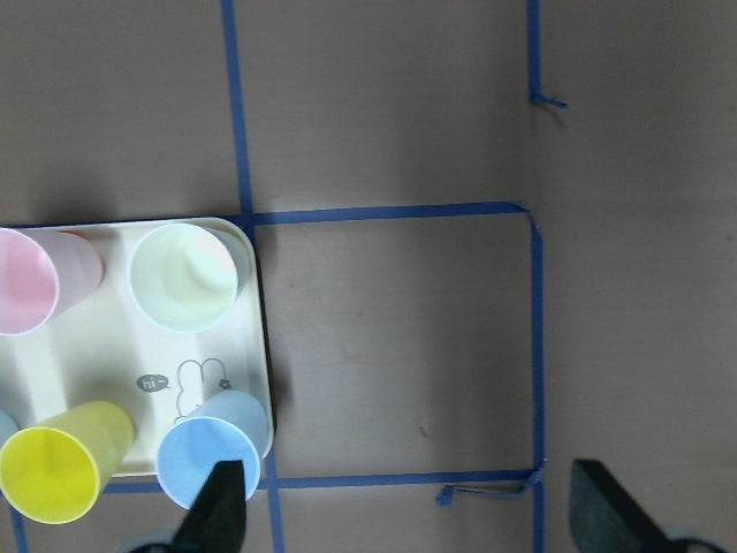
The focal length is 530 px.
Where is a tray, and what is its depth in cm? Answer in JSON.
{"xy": [98, 350], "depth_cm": 46.4}
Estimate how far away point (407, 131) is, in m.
0.433
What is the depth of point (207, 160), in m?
0.438
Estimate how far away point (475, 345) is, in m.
0.460
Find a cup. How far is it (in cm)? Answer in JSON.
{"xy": [58, 463], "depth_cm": 43.7}
